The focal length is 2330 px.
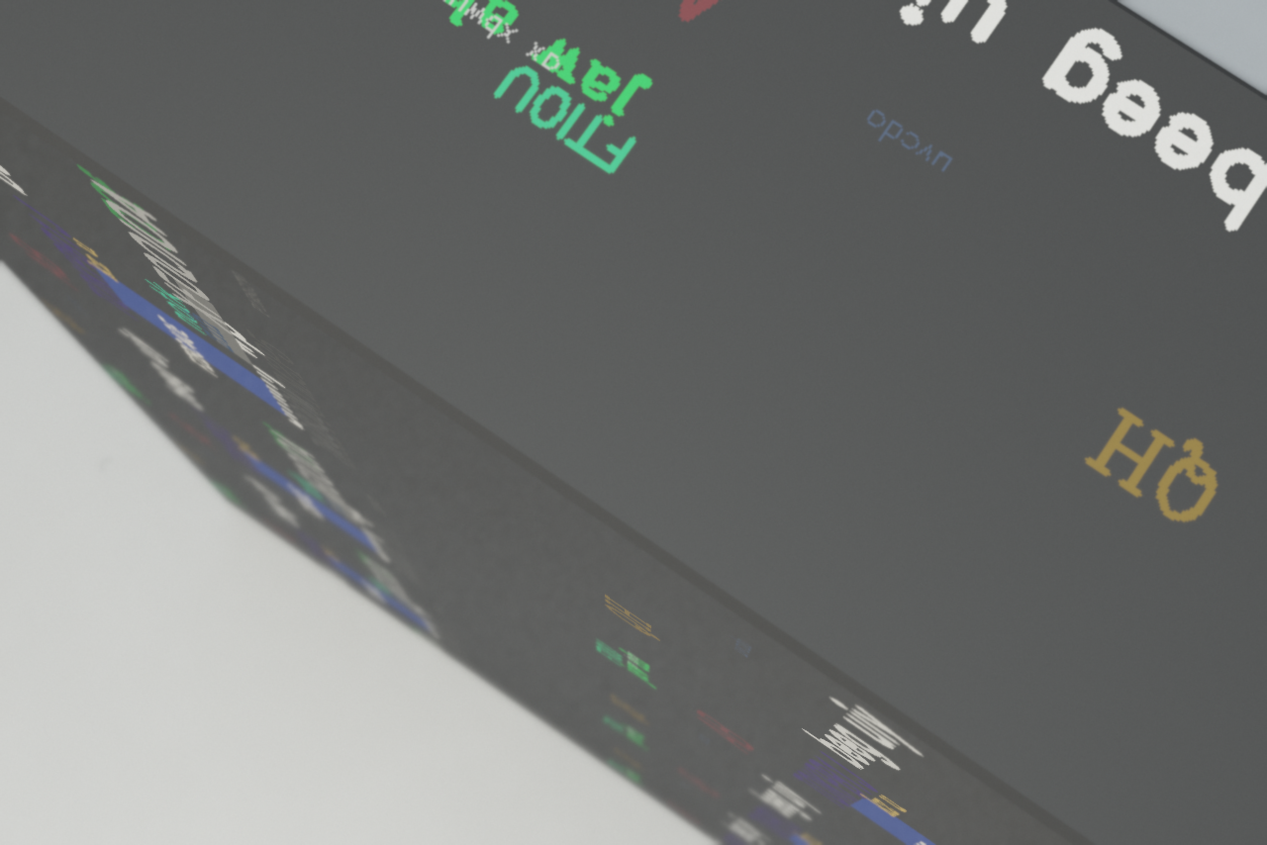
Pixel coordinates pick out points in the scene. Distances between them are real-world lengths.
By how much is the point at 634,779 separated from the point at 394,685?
5.6 cm

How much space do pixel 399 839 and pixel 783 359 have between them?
0.971 feet

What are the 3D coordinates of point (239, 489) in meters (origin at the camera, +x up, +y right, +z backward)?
(-0.011, -0.068, -0.401)

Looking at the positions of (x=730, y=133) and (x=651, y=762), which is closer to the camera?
(x=730, y=133)

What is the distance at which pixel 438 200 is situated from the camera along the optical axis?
0.566 ft

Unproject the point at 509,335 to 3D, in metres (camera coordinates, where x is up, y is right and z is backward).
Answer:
(0.006, -0.009, -0.170)

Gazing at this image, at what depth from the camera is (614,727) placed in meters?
0.344

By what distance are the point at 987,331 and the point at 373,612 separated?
0.300 metres

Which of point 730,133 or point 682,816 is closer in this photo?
point 730,133

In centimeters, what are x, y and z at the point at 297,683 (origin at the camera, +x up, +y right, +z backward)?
(-5.1, -6.5, -45.4)

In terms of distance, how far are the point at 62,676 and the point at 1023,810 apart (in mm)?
322

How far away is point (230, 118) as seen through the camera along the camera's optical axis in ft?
0.571

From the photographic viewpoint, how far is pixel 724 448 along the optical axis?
0.554 feet

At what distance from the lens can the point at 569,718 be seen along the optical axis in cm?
39.1

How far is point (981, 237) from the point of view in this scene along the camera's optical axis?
0.172m

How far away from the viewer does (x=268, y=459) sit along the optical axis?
30.5cm

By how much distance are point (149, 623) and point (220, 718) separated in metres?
0.023

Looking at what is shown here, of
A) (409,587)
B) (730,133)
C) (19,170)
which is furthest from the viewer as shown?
(409,587)

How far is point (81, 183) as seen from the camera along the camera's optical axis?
0.182 m

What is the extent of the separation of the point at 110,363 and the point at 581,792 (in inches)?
6.20

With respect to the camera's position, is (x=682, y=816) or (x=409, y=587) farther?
(x=682, y=816)

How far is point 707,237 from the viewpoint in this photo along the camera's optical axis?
0.172 m

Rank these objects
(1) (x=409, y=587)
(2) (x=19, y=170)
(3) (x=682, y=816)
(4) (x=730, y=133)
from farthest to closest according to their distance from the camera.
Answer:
(3) (x=682, y=816), (1) (x=409, y=587), (2) (x=19, y=170), (4) (x=730, y=133)
